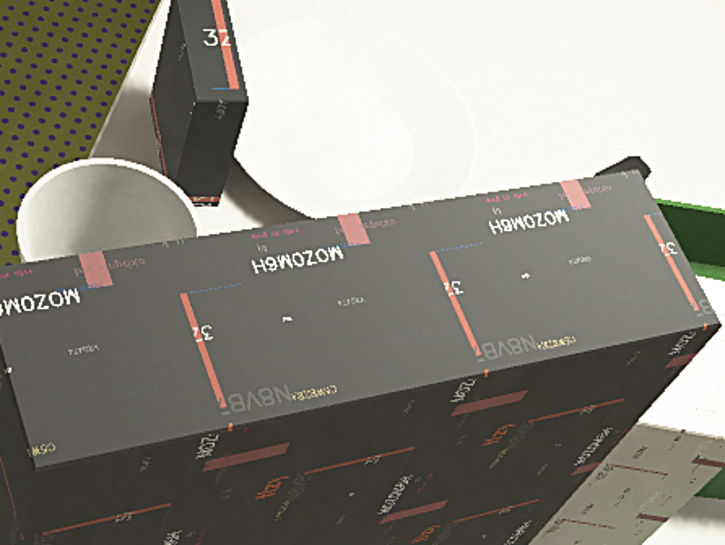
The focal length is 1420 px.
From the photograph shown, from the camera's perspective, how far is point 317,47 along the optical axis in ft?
2.681

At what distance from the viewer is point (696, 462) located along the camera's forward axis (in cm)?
53.3

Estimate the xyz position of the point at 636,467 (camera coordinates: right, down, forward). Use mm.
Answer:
(105, 74, 538)

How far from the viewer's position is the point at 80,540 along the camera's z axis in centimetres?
36.3

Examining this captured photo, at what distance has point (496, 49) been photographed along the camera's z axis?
2.874ft

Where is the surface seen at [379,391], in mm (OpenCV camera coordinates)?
(4, 30, 355)

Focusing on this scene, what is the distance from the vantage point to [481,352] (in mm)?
370

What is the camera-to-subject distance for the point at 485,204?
39.9 cm

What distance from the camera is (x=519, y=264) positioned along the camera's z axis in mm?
390

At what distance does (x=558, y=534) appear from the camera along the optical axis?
58.9 centimetres

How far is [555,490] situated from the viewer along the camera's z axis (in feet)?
1.558

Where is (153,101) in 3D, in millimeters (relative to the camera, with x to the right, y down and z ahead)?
(-112, -91, 769)
